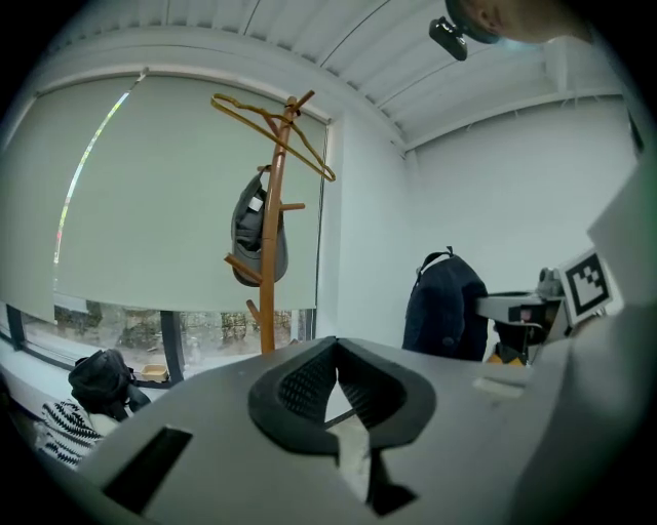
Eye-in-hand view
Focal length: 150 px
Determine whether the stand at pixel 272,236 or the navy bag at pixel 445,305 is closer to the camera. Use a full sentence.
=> Of the navy bag at pixel 445,305 and the stand at pixel 272,236, the one nearer the lens is the navy bag.
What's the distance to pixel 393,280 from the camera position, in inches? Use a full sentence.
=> Relative to the camera, pixel 393,280 sits at a depth of 49.3 inches.
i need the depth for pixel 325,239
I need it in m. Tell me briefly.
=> The range from the camera to pixel 325,239 is 1.070 meters.
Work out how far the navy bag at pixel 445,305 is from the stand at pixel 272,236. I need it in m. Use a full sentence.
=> The distance from the navy bag at pixel 445,305 to the stand at pixel 272,236 is 0.335 meters.
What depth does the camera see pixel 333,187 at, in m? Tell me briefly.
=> The z-distance from the camera to pixel 333,187 is 1.061 meters.
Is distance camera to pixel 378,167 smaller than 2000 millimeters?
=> yes
